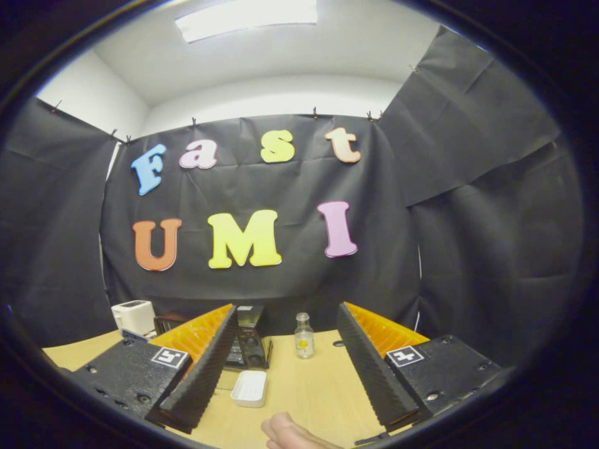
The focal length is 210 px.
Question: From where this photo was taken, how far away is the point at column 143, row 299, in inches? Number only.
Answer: 29.9

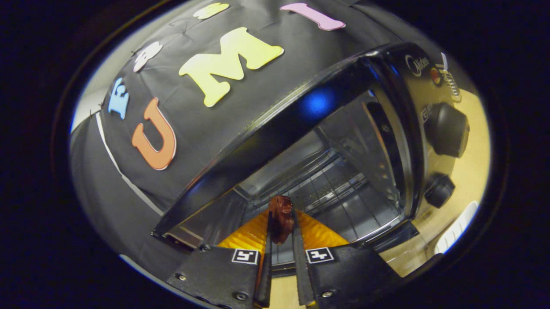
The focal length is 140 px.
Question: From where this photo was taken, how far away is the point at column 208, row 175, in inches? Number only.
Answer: 2.9

